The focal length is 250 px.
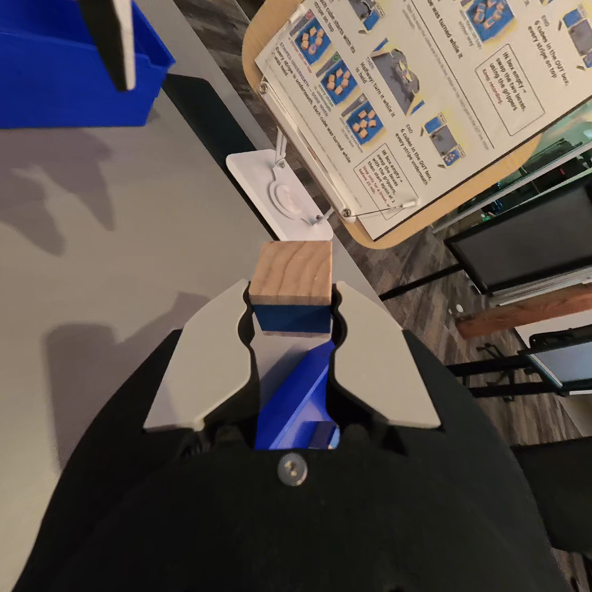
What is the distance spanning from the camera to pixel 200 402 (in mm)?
67

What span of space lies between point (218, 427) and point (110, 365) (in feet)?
0.764

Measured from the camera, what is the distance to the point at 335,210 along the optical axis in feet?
1.164

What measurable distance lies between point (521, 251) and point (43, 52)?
0.969m

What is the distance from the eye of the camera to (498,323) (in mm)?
2477

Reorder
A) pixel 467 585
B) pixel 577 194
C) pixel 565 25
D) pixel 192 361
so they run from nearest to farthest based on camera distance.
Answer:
pixel 467 585
pixel 192 361
pixel 565 25
pixel 577 194

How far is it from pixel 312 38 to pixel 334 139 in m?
0.113

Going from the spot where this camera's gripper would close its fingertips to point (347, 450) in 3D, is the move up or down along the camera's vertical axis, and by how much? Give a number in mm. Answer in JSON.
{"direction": "down", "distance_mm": 40}

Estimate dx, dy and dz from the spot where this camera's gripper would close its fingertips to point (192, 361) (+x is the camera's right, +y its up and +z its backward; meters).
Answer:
(-0.032, -0.027, 0.065)

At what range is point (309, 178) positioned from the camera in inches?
78.77

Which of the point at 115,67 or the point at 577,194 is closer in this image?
the point at 115,67

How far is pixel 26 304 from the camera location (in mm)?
216

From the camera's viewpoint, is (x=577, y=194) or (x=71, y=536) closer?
(x=71, y=536)

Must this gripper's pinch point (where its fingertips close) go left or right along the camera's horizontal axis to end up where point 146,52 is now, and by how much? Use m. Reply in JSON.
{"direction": "left", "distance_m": 0.179}

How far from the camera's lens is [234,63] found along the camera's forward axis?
1936 millimetres

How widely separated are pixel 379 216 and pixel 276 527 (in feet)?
1.161

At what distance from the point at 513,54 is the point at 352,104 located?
0.545 feet

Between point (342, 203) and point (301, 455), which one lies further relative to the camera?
point (342, 203)

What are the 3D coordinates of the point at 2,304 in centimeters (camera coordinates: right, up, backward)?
(-24.4, -0.7, -20.7)

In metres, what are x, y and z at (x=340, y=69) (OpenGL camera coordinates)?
(0.053, 0.273, -0.300)

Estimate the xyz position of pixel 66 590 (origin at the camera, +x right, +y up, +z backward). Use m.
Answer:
(-0.034, -0.044, -0.037)

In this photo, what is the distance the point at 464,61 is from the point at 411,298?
7.467ft

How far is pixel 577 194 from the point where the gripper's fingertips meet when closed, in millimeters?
793

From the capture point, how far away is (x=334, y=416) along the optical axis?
0.076 meters

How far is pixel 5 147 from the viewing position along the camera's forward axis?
0.805ft

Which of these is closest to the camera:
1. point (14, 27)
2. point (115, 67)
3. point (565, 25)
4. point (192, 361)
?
point (192, 361)

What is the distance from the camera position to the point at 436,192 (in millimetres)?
316
